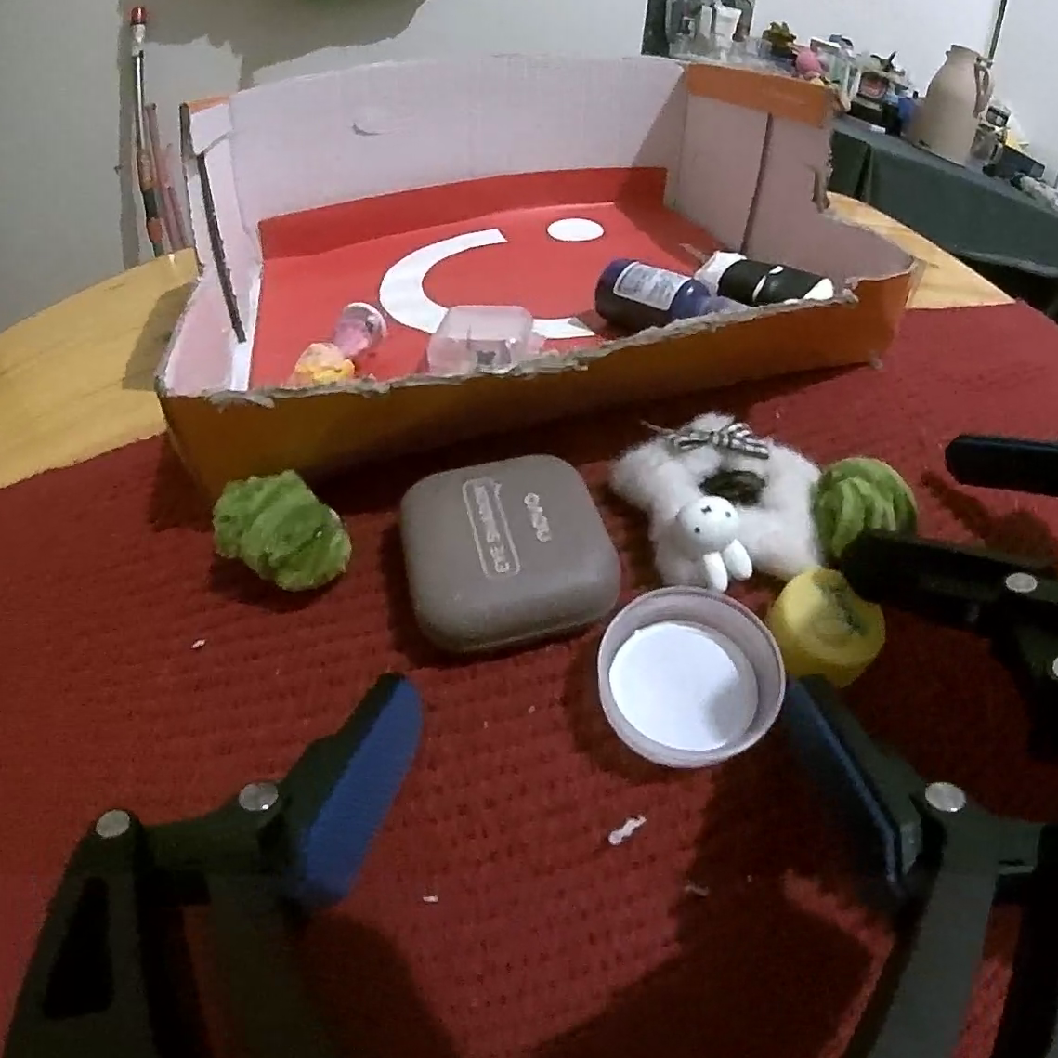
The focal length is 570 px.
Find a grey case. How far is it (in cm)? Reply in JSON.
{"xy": [511, 555], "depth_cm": 12.5}
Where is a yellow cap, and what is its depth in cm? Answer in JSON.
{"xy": [826, 631], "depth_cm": 12.6}
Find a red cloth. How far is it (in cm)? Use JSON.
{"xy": [738, 974], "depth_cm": 8.5}
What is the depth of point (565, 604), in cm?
12.2
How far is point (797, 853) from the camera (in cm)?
10.3
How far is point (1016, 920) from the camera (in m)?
0.086
